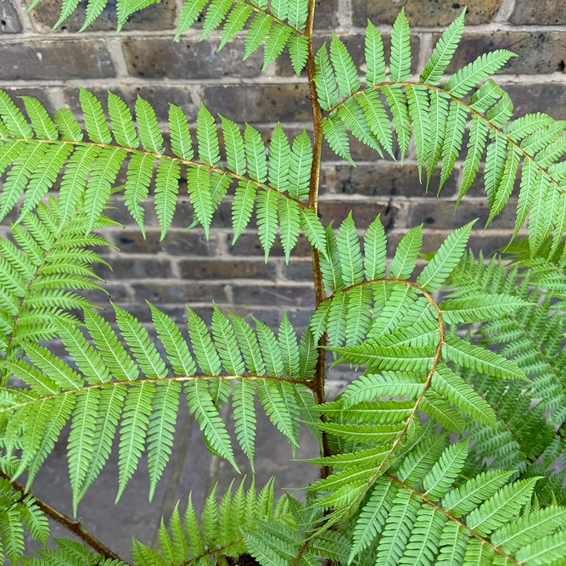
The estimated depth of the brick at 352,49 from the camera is 111.0 centimeters.
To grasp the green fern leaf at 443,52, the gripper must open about 2.0 centimeters.
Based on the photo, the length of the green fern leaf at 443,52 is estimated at 8.6 centimeters.
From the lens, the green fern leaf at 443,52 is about 78.8 centimeters away.
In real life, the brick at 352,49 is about 20.6 centimeters long.
